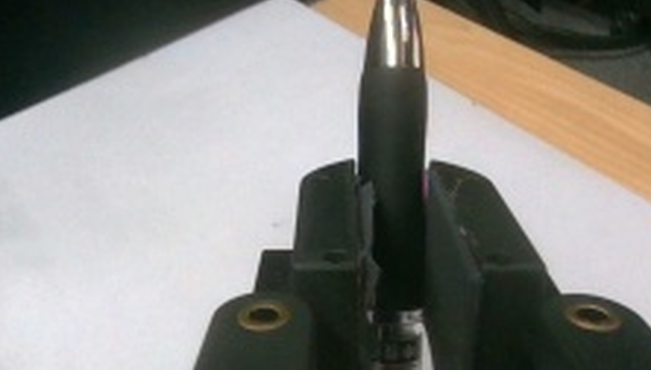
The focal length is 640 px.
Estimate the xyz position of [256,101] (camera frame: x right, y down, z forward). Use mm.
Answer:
(-44, -53, 408)

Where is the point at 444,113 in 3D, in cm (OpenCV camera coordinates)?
(7.2, -4.3, 38.5)

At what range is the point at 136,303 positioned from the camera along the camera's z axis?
0.301 metres

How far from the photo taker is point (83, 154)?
0.386m

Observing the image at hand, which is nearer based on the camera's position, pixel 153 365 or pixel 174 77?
pixel 153 365

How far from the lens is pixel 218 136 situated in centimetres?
38.7

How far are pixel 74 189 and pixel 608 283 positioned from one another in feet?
0.934

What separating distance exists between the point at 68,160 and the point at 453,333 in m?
0.349

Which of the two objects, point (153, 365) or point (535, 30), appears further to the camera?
point (535, 30)

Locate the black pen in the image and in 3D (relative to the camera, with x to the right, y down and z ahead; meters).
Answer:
(391, 154), at (0.009, -0.004, 0.092)

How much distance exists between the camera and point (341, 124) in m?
0.385

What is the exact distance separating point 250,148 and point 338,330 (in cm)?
30.5

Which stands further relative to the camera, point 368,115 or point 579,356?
point 368,115

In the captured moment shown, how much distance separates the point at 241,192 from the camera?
350mm

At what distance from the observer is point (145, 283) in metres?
0.310

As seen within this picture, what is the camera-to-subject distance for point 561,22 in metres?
1.538

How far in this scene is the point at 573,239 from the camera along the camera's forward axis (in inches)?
12.14

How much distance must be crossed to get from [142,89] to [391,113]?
367 millimetres
